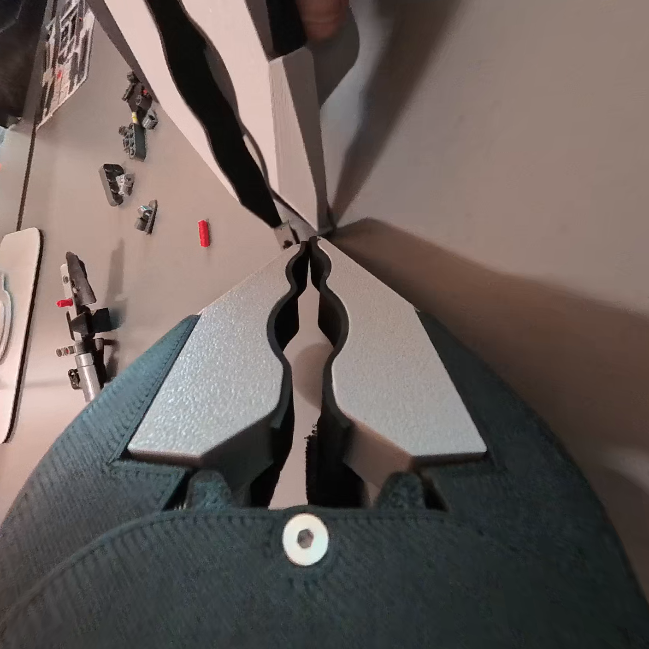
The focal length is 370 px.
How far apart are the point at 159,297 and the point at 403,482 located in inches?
8.09

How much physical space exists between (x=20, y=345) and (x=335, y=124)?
0.396 m

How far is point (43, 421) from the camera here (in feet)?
1.067

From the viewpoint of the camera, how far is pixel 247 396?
0.075m

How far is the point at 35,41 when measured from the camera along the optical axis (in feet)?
1.502

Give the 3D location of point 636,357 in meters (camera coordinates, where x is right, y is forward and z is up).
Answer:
(0.076, 0.096, -0.007)

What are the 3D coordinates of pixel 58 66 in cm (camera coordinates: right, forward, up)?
(-31.6, 39.3, 30.6)

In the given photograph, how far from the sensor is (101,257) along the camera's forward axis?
11.08 inches

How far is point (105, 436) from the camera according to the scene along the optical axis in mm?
67

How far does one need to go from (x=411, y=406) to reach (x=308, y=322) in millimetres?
87

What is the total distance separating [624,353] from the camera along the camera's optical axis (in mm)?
97

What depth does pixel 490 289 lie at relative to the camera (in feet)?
0.378

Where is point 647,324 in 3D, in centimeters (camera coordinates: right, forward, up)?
(7.8, 9.5, 0.1)

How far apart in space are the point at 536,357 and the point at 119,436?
10.5 centimetres

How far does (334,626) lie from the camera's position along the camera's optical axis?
0.046 metres

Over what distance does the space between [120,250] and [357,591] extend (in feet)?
0.909

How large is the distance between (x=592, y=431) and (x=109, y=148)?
1.176ft

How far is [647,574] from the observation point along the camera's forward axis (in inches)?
3.75
